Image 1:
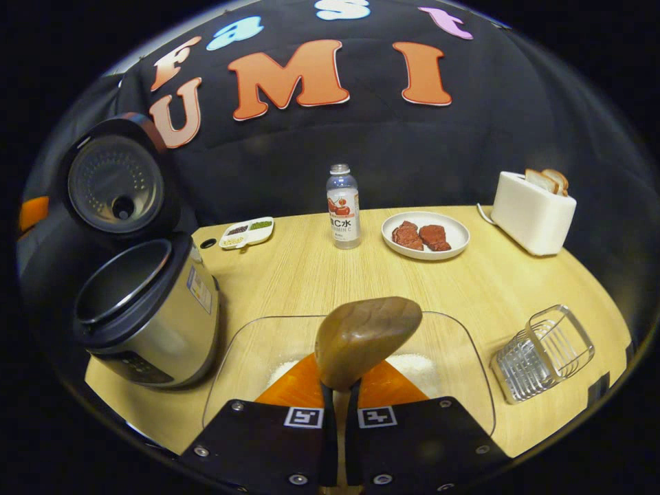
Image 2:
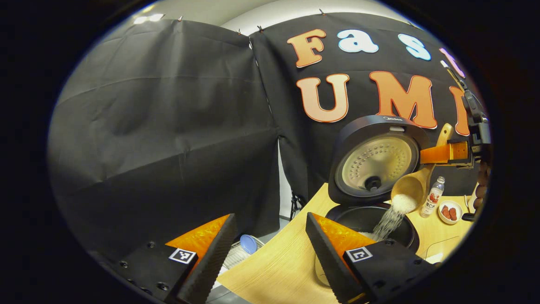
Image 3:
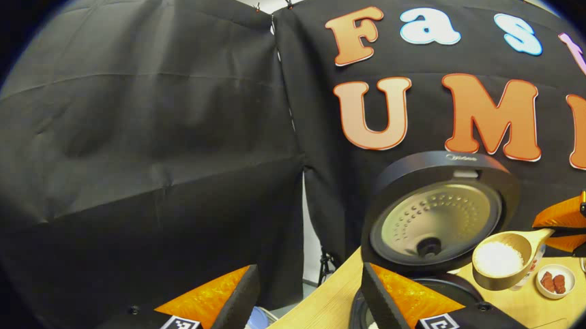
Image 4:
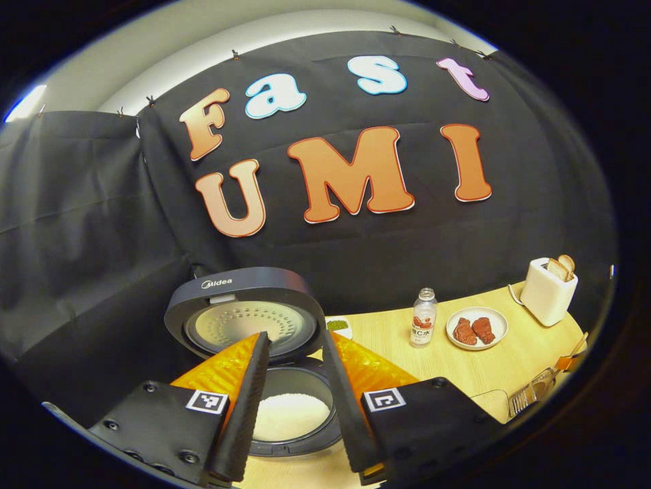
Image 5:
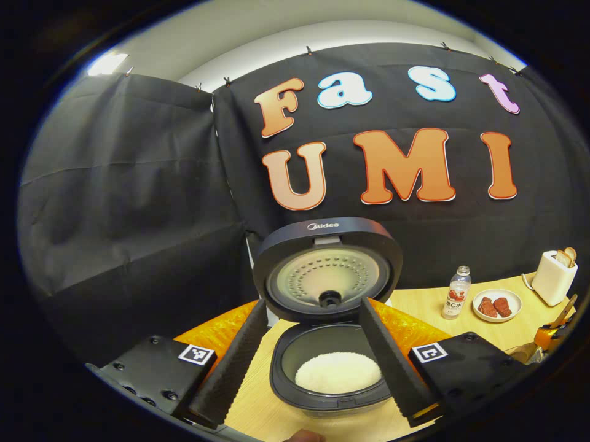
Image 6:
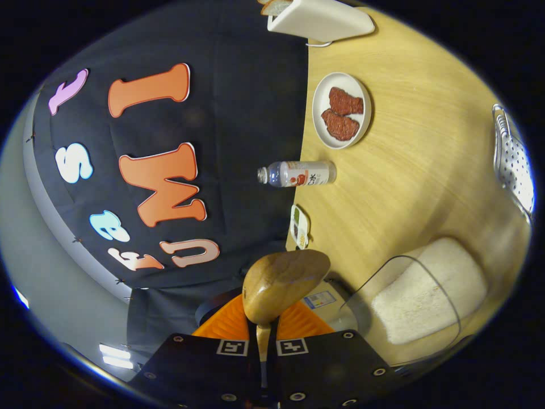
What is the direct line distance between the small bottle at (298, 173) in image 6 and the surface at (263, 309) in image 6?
0.351m
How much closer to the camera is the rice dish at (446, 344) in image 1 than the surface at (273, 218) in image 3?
0.731m
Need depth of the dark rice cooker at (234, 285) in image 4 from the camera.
0.217m
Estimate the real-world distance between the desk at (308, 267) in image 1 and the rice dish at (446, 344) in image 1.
0.303m
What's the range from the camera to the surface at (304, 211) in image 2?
0.585m
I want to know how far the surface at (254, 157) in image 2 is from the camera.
0.911m
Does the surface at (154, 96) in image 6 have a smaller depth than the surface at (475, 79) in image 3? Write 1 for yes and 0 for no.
1
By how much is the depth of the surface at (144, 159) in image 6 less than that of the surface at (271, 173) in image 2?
0.613m
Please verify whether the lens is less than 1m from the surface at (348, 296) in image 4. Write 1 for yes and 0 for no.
1
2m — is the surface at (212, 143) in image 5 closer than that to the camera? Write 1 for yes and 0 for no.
1
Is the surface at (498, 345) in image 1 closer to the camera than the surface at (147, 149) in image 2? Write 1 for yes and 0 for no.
1
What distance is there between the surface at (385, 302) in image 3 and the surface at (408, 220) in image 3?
0.222m
